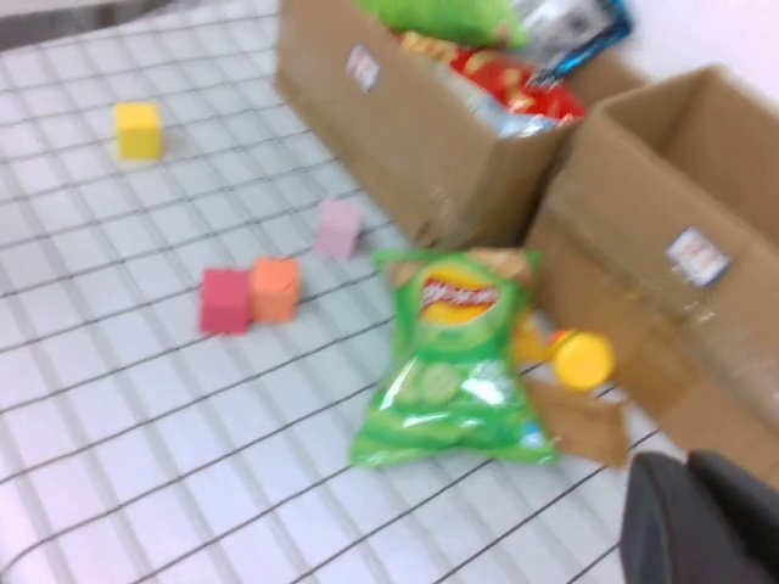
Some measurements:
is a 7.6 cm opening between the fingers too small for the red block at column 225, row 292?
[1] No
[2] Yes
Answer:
1
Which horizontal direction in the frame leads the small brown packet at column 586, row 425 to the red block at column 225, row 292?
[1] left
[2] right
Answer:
1
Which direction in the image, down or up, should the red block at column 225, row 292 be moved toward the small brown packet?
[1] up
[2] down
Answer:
2
